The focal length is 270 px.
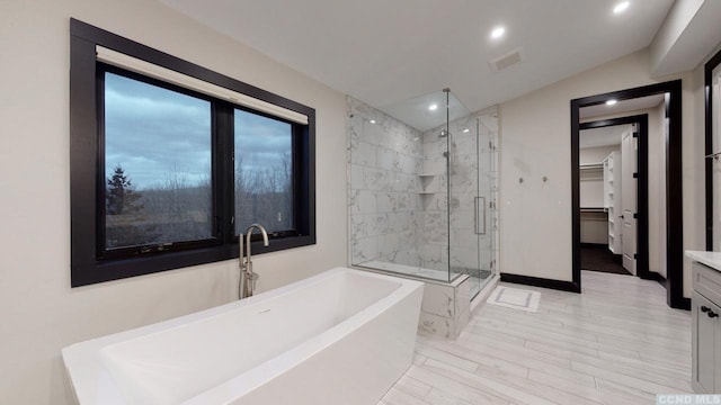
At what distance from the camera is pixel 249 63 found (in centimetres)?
209

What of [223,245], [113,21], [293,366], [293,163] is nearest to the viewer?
[293,366]

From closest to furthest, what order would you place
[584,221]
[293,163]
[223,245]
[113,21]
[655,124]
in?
[113,21], [223,245], [293,163], [655,124], [584,221]

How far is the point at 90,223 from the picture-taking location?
4.52ft

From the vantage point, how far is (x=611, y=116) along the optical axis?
406 centimetres

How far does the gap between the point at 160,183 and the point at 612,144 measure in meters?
8.15

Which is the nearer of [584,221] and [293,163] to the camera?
[293,163]

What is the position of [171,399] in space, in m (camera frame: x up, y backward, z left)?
(-0.95, -1.29, 0.90)

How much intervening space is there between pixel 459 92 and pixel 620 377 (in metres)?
3.01

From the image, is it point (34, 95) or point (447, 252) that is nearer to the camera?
point (34, 95)

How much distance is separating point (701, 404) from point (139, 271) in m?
3.13

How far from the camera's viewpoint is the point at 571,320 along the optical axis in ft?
8.93

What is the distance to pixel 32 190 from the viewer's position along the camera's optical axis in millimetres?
1229

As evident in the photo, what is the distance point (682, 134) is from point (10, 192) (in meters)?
5.30

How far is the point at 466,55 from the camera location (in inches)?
103

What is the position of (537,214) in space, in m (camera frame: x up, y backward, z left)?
(-0.17, -3.76, -2.49)

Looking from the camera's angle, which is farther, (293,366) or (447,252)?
(447,252)

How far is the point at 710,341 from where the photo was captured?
1.43m

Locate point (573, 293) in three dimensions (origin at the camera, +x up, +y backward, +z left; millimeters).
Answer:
(-1172, -3471, -2760)

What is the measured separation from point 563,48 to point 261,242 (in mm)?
3600

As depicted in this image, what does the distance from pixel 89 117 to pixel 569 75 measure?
4.76 metres

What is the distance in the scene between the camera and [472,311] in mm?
2832

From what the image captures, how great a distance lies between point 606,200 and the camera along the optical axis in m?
6.13
